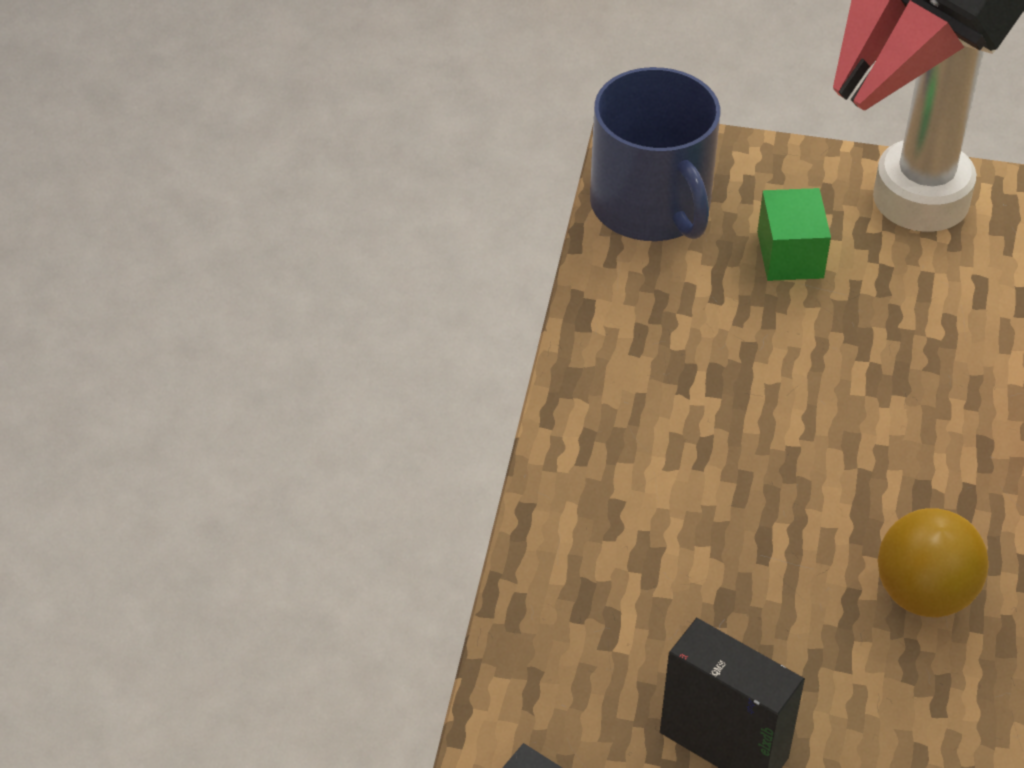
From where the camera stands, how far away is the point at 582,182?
61.29 inches

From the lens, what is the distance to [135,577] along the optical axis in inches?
87.92

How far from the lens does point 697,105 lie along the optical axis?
151.3 centimetres

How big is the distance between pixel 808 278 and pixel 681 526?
24.5cm

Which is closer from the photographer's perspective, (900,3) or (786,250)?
(900,3)

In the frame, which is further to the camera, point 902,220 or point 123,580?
point 123,580

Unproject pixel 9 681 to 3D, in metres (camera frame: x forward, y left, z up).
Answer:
(2.145, 0.515, -0.305)

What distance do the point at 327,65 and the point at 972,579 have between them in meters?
1.706

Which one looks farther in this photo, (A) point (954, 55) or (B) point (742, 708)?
(A) point (954, 55)

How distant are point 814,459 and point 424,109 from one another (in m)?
1.445

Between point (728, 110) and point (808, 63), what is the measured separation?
14.9 cm

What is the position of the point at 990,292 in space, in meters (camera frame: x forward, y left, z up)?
(1.485, -0.339, 0.065)

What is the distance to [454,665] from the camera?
7.095 ft

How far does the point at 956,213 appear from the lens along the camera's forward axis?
1.514m

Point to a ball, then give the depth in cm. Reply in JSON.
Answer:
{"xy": [933, 562], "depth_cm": 125.3}

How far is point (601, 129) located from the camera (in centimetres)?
146.8

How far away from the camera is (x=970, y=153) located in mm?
2685

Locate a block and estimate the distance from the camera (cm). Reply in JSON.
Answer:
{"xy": [793, 234], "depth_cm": 146.4}

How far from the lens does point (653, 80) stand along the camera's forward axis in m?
1.515
